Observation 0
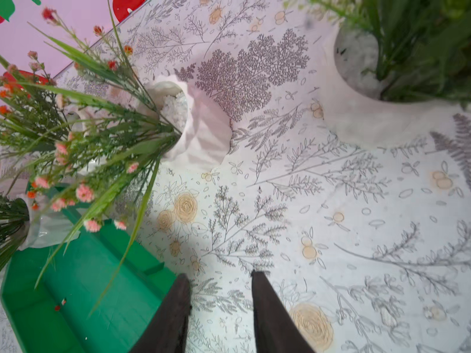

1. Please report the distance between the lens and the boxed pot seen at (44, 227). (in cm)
29.6 cm
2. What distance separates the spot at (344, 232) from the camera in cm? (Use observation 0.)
19.6 cm
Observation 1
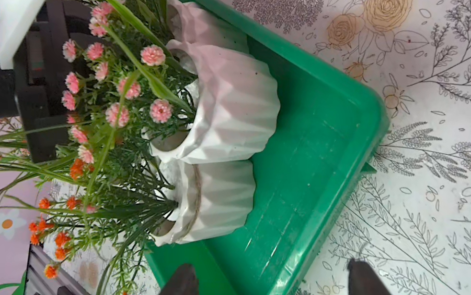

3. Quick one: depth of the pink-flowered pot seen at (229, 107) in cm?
22.4 cm
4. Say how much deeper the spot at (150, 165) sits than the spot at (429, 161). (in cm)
7.7 cm
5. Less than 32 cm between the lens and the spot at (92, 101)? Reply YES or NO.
YES
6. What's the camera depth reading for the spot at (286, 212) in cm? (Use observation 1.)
30.2 cm
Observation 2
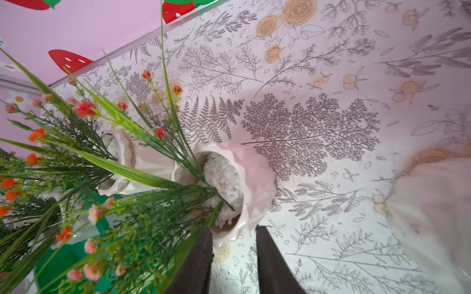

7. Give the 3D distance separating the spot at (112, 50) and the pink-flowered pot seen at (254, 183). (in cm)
49.2 cm
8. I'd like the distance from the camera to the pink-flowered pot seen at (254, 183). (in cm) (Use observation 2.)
14.3 cm
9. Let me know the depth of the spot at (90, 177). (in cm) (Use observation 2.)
19.5 cm
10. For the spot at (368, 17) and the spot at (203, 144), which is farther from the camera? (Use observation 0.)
the spot at (203, 144)
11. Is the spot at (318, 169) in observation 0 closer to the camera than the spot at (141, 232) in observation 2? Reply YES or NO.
NO
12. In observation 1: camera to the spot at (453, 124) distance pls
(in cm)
20.4 cm
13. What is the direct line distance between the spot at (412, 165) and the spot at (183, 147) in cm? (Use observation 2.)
20.6 cm
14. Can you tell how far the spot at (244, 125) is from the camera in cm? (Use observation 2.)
22.4 cm
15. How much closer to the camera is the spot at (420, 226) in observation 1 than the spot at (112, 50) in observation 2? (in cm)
19.6 cm
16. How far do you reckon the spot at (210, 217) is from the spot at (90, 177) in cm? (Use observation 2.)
15.3 cm
